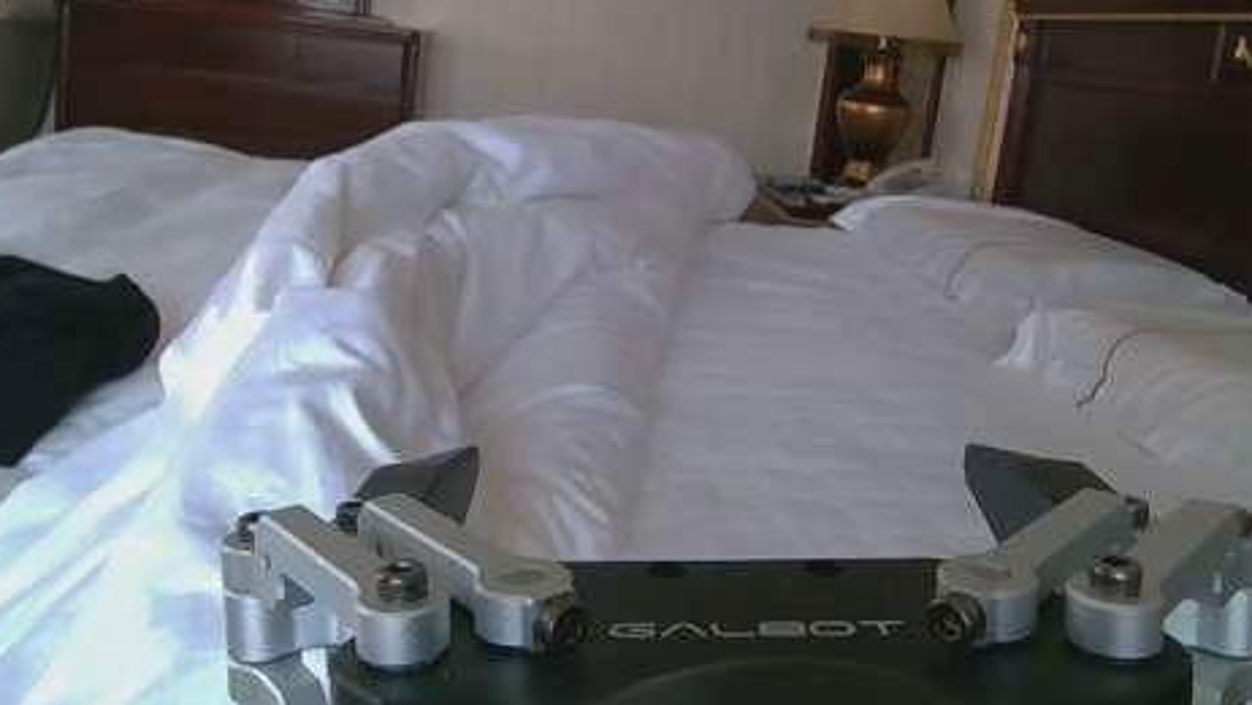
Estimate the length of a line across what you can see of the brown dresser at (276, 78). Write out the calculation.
Physical size: about 113.6 cm
Opposite edges: (60, 59), (417, 91)
Apparent size = sqrt((417 - 60)^2 + (91 - 59)^2) = 358 px
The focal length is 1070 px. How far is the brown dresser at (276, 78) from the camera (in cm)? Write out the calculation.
Depth = focal length * physical size / apparent size = 1070 * 113.6 / 358 = 339.5 cm
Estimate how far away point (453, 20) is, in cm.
405.1
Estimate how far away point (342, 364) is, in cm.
50.0
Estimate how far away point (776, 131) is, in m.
4.30
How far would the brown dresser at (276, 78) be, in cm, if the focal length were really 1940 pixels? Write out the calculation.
Depth = focal length * physical size / apparent size = 1940 * 113.6 / 358 = 615.6 cm
